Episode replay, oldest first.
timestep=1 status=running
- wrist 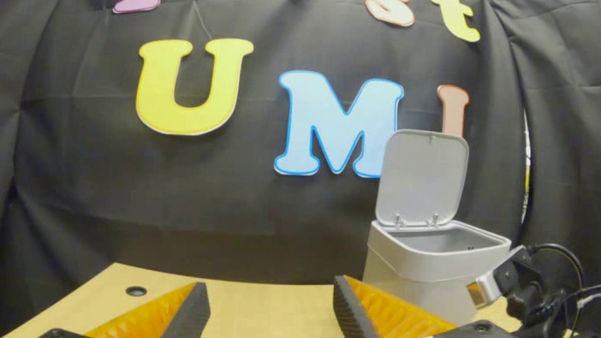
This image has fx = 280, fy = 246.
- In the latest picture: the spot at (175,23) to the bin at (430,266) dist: 37.4 inches
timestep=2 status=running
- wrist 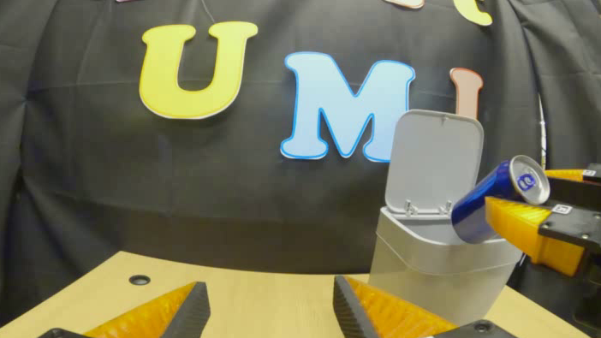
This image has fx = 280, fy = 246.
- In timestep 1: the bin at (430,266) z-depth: 12.6 inches
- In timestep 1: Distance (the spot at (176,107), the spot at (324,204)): 21.1 inches
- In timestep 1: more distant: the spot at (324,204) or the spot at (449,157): the spot at (324,204)
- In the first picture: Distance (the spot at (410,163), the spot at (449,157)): 4.2 inches
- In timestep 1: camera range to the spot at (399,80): 33.7 inches
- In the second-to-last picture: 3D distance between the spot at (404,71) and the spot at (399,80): 2.1 inches
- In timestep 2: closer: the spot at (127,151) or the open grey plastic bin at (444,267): the open grey plastic bin at (444,267)
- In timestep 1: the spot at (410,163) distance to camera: 20.9 inches
